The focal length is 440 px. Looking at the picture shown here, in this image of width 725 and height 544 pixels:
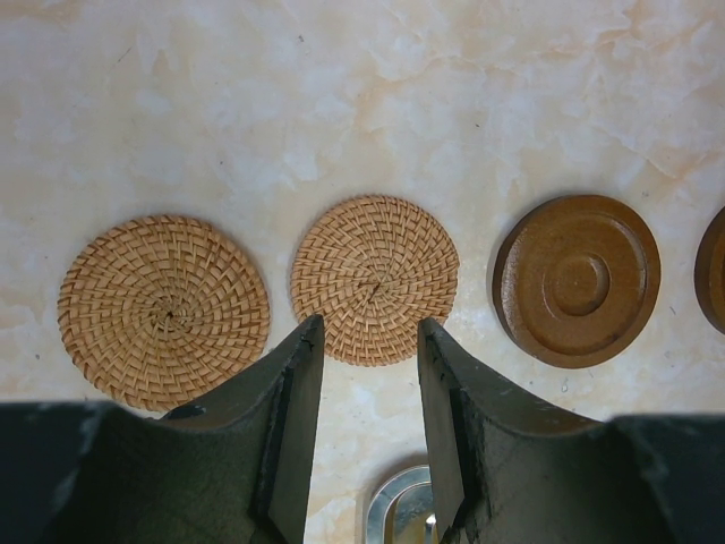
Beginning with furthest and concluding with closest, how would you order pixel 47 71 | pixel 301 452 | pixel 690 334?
pixel 690 334
pixel 47 71
pixel 301 452

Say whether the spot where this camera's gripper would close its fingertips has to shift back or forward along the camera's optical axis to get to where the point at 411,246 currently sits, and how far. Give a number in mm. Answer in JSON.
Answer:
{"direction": "forward", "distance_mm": 107}

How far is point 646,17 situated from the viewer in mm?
264

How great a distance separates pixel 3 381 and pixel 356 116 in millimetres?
238

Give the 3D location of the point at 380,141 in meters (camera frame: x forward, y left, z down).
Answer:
(0.249, -0.007, -0.074)

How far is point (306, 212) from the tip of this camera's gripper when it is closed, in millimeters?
118

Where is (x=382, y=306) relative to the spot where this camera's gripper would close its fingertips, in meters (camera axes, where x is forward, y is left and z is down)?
(0.109, -0.007, 0.001)

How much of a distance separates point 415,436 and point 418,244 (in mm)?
122

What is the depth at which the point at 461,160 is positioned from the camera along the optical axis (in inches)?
10.18

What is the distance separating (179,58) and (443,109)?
0.144 m

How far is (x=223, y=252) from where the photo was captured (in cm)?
24.0

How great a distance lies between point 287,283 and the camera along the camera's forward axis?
0.252m

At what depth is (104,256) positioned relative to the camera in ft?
0.752

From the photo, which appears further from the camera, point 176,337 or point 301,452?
point 176,337

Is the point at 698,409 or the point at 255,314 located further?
the point at 698,409

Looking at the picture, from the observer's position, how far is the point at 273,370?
98 millimetres

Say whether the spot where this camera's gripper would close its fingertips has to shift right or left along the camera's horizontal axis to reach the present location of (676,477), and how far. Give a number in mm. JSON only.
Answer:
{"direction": "right", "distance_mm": 21}

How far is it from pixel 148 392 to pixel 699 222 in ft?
1.178

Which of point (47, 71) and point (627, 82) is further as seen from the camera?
point (627, 82)

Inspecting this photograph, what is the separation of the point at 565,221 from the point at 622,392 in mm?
131

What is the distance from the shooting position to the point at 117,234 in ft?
0.750

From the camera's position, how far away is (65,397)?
0.240 m

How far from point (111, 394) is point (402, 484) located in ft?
0.586

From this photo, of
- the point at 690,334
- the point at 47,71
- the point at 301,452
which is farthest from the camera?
the point at 690,334

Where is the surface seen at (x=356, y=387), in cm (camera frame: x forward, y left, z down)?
(26.8, 0.7, 6.9)

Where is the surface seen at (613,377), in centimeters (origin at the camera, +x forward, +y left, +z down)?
(29.8, -16.6, 7.1)

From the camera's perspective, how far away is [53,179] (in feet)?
0.736
